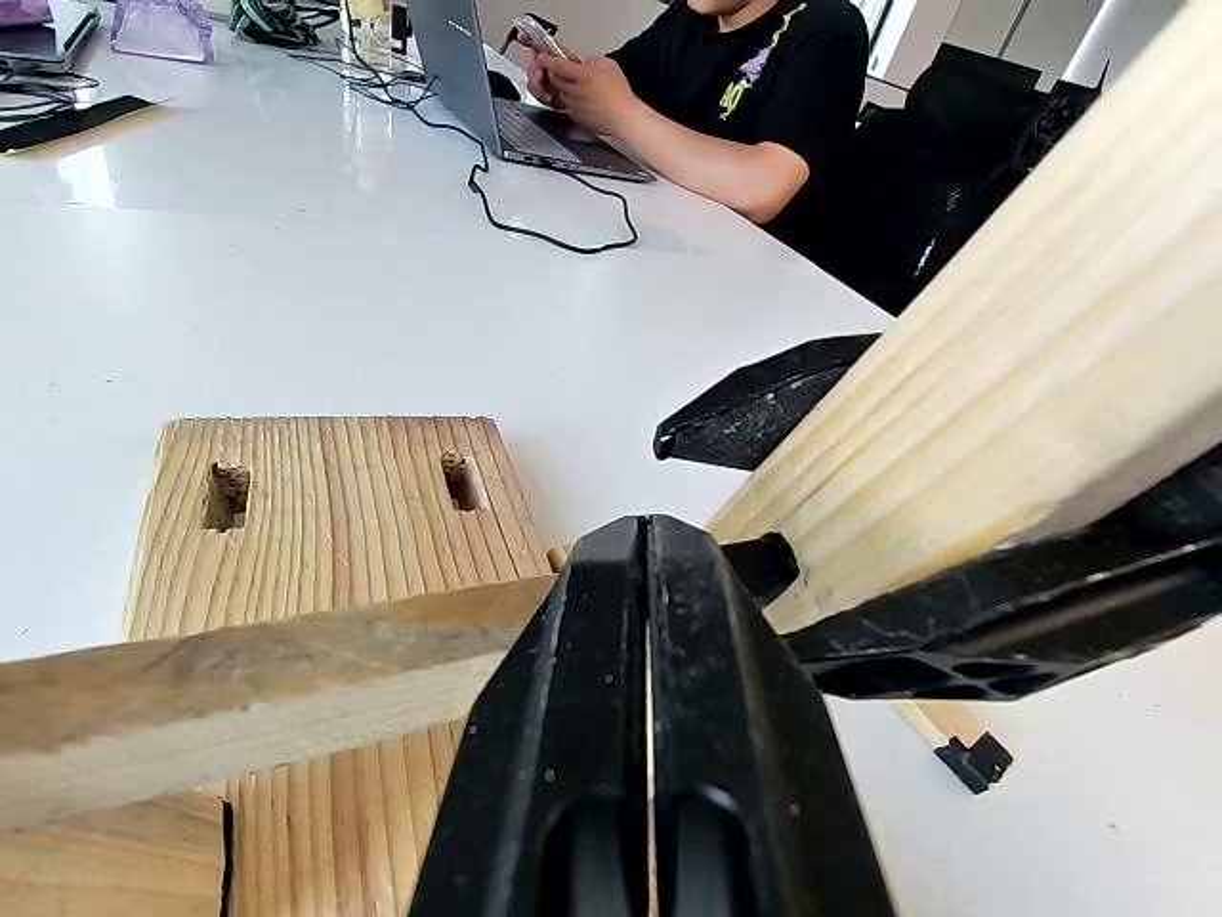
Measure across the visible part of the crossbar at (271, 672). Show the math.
Real size ≈ 3.0 cm
Edges: (263, 623), (286, 765)
Size in pixels = sqrt((286 - 263)^2 + (765 - 623)^2) = 144 px
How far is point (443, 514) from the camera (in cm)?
22.1
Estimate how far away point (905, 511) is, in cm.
9.4
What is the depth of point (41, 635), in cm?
17.7
